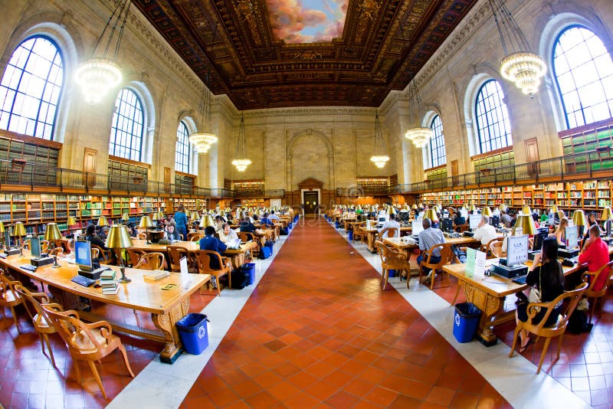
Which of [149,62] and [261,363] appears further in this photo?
[149,62]

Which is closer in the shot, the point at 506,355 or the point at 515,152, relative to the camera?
the point at 506,355

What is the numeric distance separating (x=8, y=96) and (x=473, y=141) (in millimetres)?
21110

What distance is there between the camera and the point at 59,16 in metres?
8.80

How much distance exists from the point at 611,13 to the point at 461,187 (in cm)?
832

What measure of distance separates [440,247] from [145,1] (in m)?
15.0

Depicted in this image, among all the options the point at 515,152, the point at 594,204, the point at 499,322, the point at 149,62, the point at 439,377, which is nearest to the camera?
the point at 439,377

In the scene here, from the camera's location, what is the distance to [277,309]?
3643mm

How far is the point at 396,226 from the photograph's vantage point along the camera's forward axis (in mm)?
6176

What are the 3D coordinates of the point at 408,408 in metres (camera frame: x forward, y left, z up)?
(1.80, -0.75, -1.51)

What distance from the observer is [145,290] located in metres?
2.57

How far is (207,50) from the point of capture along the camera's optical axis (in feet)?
47.8

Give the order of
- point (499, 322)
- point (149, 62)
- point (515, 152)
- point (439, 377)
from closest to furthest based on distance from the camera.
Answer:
point (439, 377) < point (499, 322) < point (515, 152) < point (149, 62)

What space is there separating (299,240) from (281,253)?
2.37 m

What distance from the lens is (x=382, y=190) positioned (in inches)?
953

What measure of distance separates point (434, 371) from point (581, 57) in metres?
13.3

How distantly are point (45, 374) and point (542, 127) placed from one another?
15.4m

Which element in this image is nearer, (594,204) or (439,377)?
(439,377)

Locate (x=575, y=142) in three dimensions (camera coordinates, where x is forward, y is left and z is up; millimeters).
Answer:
(9352, -10321, 2364)

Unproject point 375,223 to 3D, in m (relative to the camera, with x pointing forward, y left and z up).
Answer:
(8.86, -2.49, -0.68)

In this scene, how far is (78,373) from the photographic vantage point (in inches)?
83.5

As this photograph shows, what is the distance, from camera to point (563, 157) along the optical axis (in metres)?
8.70

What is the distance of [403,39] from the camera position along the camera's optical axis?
46.0 ft
